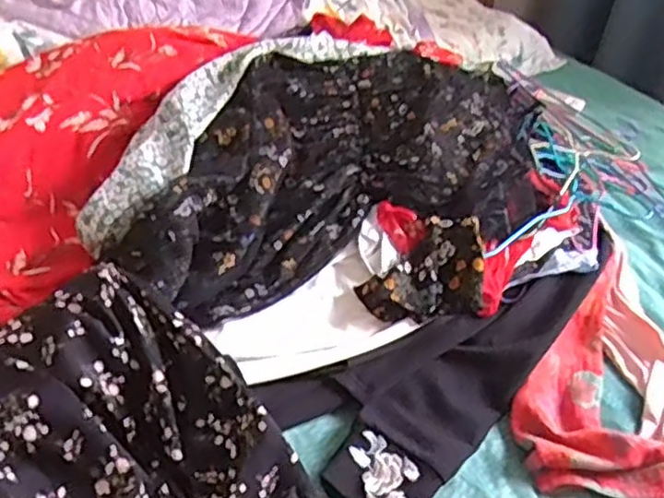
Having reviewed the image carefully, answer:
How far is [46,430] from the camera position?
1.917 feet

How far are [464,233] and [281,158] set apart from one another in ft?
0.784

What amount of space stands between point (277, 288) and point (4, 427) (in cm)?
30.9

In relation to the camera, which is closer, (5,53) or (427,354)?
(427,354)

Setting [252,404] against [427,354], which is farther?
[427,354]

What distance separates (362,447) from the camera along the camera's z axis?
2.223 ft

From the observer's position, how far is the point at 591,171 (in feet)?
3.608

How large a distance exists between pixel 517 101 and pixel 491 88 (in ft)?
0.184

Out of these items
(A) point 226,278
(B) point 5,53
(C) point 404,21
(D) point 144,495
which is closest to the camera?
(D) point 144,495

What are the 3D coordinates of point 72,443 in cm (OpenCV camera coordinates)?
(-21.6, 16.2, 58.6)

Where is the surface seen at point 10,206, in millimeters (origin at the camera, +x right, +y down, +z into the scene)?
(-381, -51, 835)

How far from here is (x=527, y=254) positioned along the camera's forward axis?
2.955 feet

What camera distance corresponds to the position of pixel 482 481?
0.672m

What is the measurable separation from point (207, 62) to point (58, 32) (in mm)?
217

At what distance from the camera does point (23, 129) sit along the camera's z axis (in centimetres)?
84.8

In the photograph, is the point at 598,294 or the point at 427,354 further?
the point at 598,294

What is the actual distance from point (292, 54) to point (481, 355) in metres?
0.515

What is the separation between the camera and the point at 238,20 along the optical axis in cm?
109.0

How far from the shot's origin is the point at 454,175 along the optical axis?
0.890 meters

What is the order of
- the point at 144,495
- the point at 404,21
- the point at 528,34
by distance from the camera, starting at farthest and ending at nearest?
1. the point at 528,34
2. the point at 404,21
3. the point at 144,495

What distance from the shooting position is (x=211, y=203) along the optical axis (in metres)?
0.806

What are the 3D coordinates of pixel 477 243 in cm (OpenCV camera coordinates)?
(16.6, -0.7, 80.7)

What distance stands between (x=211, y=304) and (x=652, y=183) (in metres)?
0.753
